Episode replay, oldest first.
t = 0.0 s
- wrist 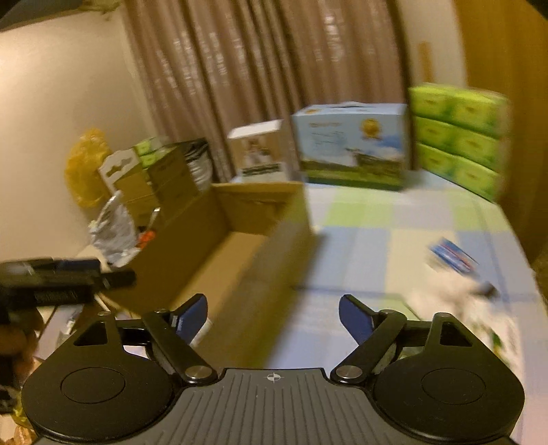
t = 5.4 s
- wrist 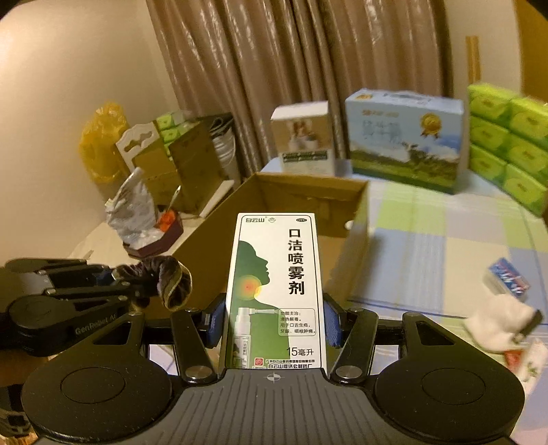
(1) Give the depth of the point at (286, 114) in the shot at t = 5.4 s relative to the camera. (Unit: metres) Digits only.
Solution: 0.552
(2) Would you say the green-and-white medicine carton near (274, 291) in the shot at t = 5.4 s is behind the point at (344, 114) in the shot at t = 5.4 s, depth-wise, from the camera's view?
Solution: No
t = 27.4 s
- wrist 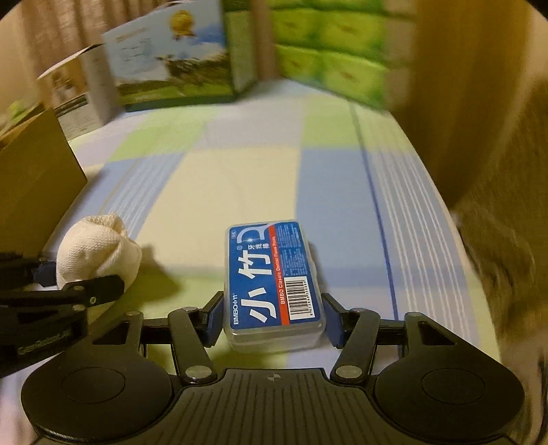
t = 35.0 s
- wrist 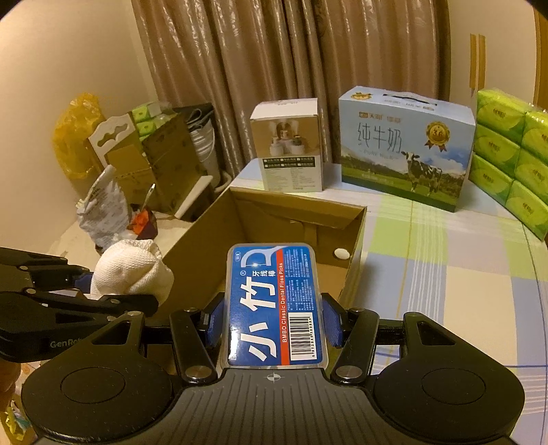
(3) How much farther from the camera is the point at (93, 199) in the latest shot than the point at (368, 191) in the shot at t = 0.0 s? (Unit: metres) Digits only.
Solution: 0.255
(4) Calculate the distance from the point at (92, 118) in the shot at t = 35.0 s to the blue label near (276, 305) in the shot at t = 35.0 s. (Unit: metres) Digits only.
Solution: 1.503
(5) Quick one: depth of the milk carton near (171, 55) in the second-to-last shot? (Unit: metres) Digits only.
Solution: 0.336
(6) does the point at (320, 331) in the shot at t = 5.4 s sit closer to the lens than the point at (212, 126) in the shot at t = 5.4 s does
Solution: Yes
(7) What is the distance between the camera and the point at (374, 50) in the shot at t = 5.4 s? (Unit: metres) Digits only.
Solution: 0.985
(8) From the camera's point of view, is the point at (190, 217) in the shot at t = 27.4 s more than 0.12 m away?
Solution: Yes
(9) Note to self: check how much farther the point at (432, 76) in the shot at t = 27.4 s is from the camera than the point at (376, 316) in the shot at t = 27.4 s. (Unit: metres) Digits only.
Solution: 0.316
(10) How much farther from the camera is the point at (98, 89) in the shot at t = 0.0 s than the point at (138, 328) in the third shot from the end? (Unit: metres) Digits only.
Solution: 1.247
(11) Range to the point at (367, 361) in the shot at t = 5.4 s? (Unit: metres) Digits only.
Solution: 0.062
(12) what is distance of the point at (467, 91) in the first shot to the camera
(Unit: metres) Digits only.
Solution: 0.391
